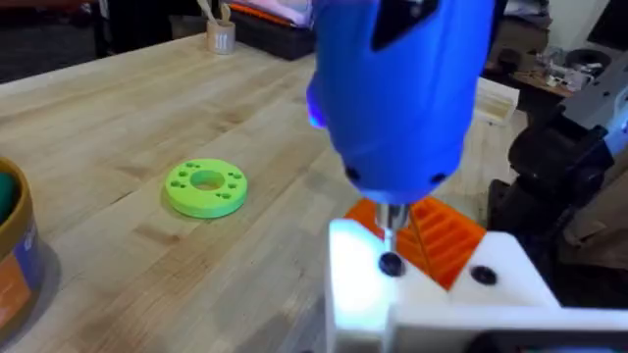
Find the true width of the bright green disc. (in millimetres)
Around 88 mm
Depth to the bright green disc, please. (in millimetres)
Around 431 mm
